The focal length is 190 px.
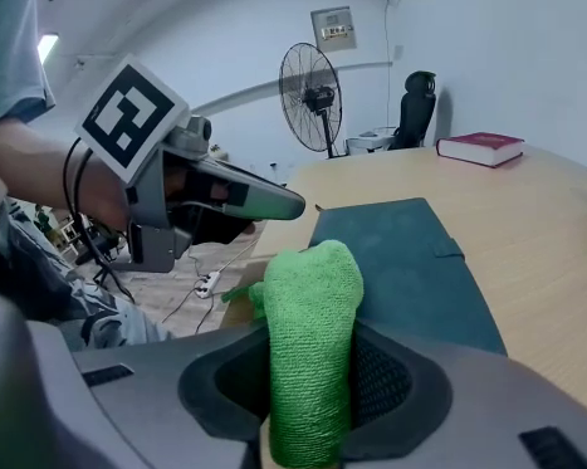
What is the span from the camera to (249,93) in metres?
2.175

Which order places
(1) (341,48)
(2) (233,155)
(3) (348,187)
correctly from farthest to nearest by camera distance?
(2) (233,155) → (1) (341,48) → (3) (348,187)

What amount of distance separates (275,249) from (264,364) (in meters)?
0.164

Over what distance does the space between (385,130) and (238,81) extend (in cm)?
199.4

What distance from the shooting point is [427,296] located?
11.1cm

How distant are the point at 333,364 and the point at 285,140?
2742mm

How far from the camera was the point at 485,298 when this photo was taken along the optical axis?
104 millimetres

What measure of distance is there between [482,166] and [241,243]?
182.0 centimetres

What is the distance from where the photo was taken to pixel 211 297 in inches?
51.65

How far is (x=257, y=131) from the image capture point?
245.6 centimetres

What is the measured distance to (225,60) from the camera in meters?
1.894

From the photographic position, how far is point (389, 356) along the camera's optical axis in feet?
0.201

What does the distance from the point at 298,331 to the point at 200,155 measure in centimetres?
13.9

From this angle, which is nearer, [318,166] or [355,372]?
[355,372]

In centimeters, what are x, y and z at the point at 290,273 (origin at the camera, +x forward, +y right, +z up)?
(9.6, -0.1, -2.0)

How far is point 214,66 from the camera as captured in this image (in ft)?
6.375

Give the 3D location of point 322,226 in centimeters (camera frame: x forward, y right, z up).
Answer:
(23.0, 3.5, 0.9)

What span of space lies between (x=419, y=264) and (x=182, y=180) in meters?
0.196

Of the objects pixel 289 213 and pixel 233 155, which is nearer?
pixel 289 213

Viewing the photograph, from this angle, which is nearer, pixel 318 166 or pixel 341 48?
pixel 318 166

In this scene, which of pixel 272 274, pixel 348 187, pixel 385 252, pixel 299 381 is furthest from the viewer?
pixel 348 187

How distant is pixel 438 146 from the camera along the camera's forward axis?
41.3cm

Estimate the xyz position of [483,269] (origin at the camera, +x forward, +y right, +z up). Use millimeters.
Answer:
(125, 172, -36)
